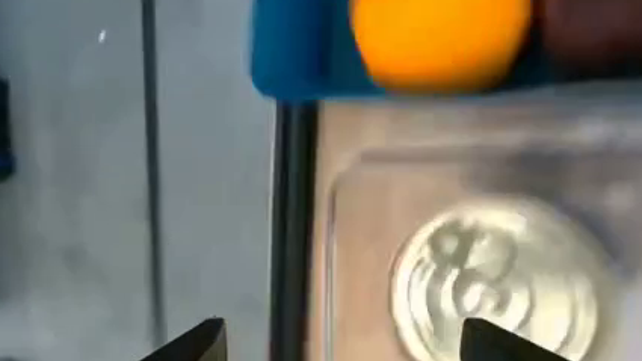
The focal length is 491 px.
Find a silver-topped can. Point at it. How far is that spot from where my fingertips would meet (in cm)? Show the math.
Where the fingertips would meet: at (338, 338), depth ≈ 11.0 cm
Silver-topped can: at (500, 294), depth ≈ 23.4 cm
Forward = object depth - fingertip depth = 23.4 - 11.0 = 12.4 cm
Right of the fingertips ≈ 8.9 cm
Down from the fingertips ≈ 0.1 cm
Distance = sqrt(forward^2 + right^2 + down^2) = sqrt(12.4^2 + 8.9^2 + 0.1^2) = 15.3 cm
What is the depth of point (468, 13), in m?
0.19
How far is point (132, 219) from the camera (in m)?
1.69
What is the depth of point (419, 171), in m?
0.27
